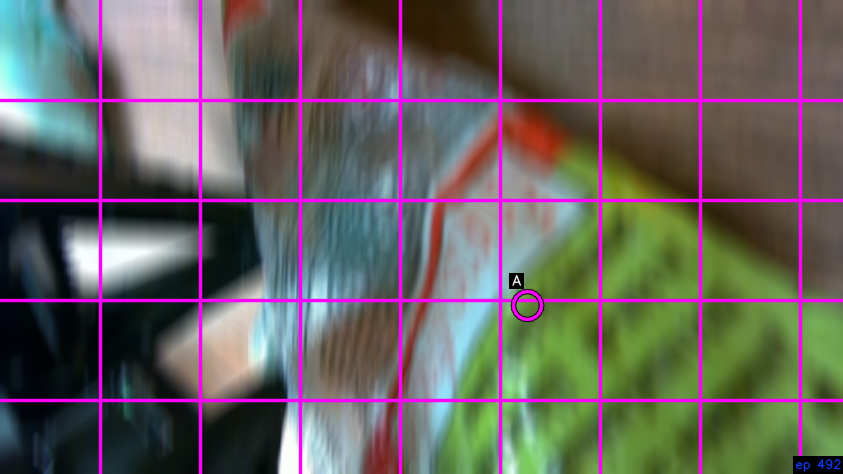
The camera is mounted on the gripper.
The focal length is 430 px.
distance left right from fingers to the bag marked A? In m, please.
Right: 0.015 metres.
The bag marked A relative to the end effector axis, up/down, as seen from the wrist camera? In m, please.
Up: 0.039 metres.
